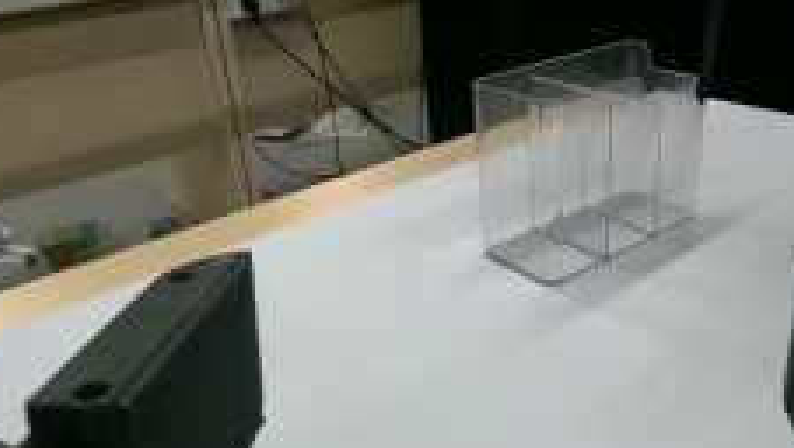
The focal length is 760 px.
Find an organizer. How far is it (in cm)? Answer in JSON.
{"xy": [585, 117], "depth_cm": 37.2}
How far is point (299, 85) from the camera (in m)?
1.71
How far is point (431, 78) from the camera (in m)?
1.51
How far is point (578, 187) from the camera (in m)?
0.39
